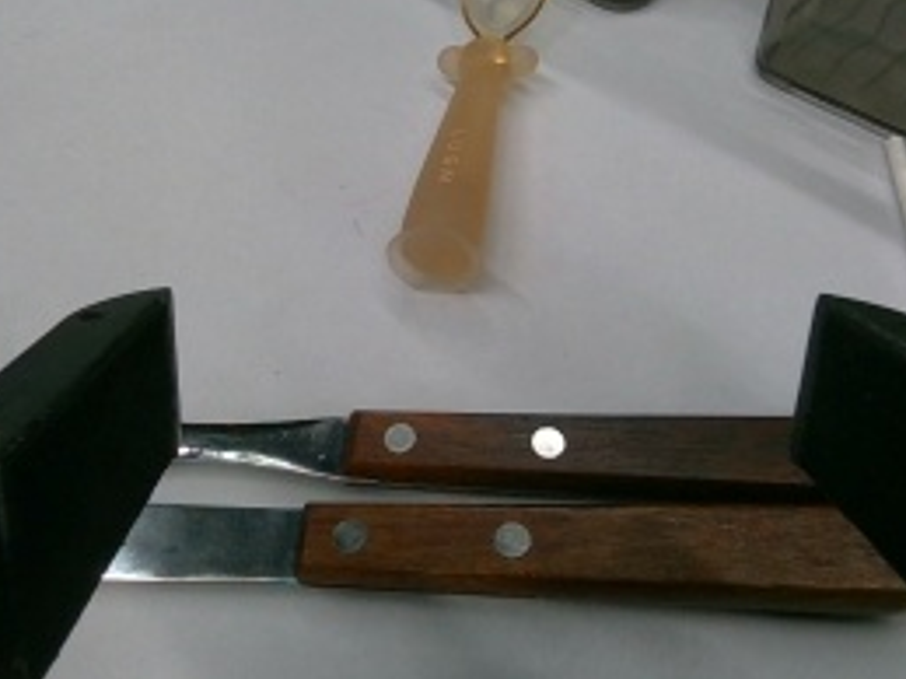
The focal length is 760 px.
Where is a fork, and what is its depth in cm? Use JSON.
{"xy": [652, 456], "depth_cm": 13.2}
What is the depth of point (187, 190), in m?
0.199
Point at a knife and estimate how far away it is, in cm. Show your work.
Pixel: (739, 558)
Opposite edges: (510, 591), (514, 504)
Apparent size = √((514 - 510)² + (591 - 504)²) = 87 px
True size ≈ 1.4 cm
Depth = focal length · true size / apparent size = 760 · 1.4 / 87 = 12.2 cm
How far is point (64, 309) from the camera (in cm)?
17.8
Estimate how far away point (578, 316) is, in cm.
16.2
